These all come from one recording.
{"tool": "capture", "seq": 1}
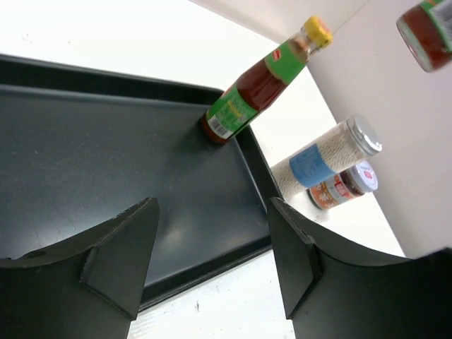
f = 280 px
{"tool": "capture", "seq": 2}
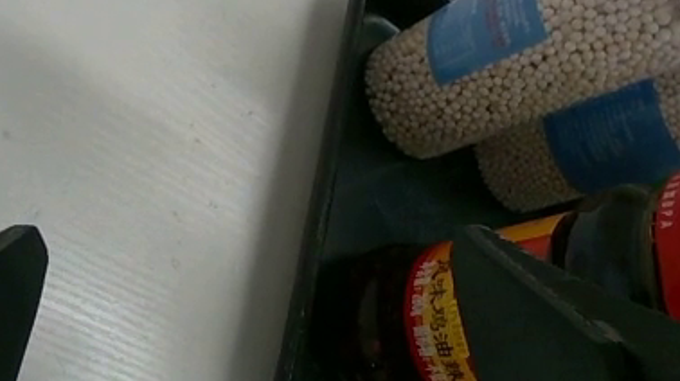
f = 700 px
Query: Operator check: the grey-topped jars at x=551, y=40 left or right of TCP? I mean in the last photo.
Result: right
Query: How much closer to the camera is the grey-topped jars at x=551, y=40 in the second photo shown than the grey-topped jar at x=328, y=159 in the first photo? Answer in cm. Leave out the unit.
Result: 12
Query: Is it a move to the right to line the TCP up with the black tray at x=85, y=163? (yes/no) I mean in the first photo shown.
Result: No
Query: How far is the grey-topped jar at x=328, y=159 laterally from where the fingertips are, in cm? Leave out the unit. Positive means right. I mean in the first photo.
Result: +15
